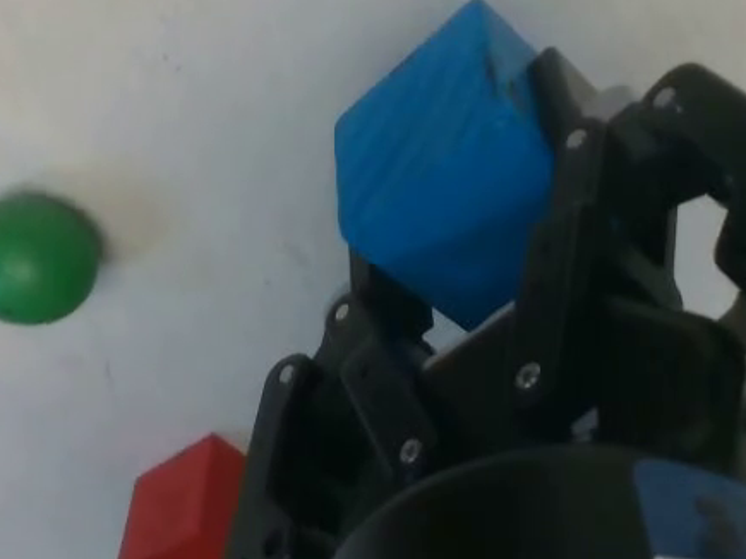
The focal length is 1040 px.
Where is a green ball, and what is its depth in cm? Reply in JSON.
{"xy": [30, 252], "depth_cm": 32.7}
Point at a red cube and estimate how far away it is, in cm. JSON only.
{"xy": [186, 498], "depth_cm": 42.1}
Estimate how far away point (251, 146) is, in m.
0.339
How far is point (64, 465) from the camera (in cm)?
45.5
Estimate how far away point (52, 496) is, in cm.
47.1
